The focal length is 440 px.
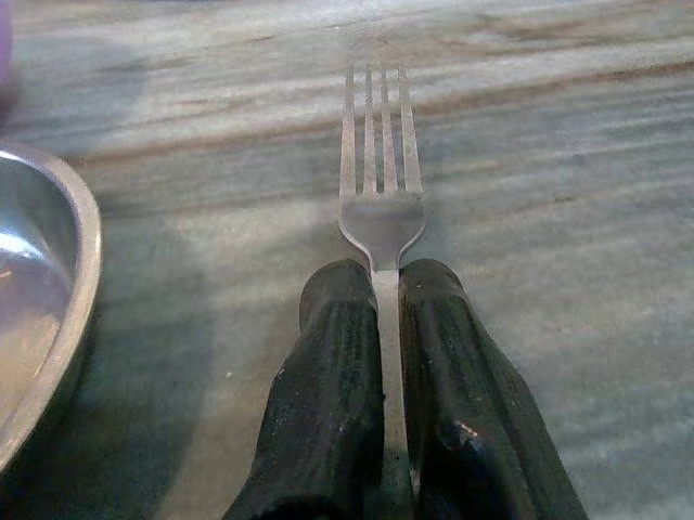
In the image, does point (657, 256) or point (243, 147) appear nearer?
point (657, 256)

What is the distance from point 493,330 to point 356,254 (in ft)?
0.132

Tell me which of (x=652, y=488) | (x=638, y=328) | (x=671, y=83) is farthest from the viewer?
(x=671, y=83)

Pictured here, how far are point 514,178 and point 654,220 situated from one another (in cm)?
3.7

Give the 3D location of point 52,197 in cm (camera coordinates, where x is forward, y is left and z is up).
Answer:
(11.0, 7.3, 1.4)

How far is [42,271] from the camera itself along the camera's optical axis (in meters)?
0.118

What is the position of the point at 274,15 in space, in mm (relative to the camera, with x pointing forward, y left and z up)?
(211, 33, 114)

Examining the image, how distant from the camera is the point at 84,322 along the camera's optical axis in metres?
0.082

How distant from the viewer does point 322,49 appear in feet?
0.608

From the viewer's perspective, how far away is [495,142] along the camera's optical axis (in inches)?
5.37

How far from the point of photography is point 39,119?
0.541 feet

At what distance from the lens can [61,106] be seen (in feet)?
0.556

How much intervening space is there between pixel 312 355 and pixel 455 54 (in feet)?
0.492

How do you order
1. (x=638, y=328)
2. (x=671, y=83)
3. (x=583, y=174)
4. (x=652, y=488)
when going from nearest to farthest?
(x=652, y=488), (x=638, y=328), (x=583, y=174), (x=671, y=83)

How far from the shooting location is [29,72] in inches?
7.48

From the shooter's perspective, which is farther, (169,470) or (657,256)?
(657,256)

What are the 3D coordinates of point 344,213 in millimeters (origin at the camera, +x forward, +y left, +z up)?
(121, 0, 10)

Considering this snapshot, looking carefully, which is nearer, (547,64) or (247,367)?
(247,367)

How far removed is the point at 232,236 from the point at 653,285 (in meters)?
0.104

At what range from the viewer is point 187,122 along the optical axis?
0.155 m

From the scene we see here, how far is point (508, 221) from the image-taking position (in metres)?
0.115

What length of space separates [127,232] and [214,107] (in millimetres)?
63

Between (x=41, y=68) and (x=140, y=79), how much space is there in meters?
0.051
